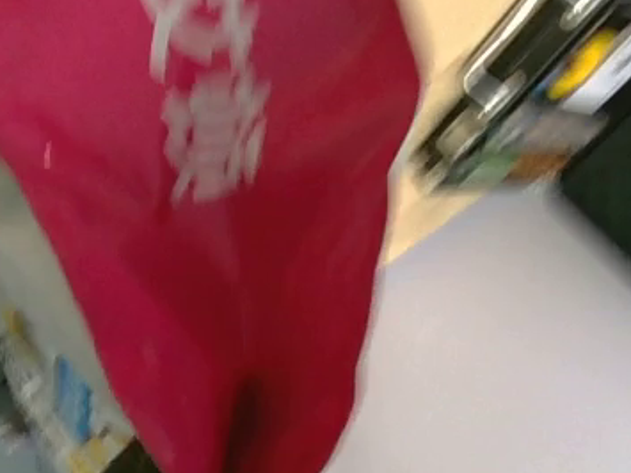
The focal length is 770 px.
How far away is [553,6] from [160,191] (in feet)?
1.852

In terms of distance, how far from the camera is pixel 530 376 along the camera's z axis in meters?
0.852

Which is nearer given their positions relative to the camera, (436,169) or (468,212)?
(436,169)

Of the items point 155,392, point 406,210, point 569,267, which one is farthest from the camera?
point 569,267

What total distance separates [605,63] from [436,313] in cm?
32.4

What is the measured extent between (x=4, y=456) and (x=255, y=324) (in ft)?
2.357

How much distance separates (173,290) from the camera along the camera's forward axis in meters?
0.103

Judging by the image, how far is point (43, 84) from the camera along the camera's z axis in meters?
0.106

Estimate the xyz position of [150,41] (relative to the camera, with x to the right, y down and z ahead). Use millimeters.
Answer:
(-23, -27, 107)

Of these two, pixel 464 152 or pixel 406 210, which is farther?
pixel 406 210

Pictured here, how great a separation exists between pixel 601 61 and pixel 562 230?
8.97 inches

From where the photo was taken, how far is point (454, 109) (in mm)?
671

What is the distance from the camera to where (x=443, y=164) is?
0.679 meters

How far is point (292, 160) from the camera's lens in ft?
0.362

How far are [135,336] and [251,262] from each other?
1.9cm

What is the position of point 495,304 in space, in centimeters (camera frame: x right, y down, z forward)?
(20.0, 7.9, 88.2)

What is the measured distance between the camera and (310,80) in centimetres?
11.2

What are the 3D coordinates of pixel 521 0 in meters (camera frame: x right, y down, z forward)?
(0.149, -0.171, 0.598)

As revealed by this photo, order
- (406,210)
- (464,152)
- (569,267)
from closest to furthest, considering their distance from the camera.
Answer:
(464,152) → (406,210) → (569,267)

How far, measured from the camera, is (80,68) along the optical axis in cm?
10.6

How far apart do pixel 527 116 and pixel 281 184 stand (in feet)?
2.018

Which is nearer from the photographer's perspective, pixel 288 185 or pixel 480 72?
pixel 288 185

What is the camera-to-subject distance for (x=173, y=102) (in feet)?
0.350
